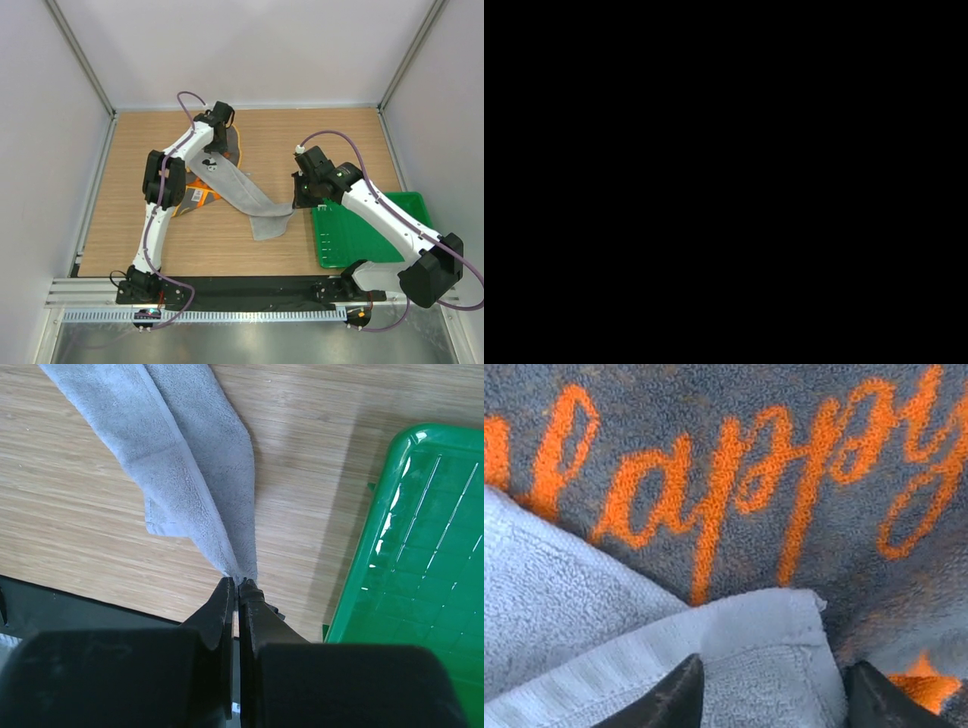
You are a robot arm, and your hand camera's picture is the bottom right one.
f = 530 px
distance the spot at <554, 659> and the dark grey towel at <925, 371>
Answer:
12.4 cm
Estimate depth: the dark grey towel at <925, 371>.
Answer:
13.2 cm
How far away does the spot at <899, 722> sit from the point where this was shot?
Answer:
8.9 cm
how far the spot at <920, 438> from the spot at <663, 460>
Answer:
6.7 cm
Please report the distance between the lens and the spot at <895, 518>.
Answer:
14.0 cm
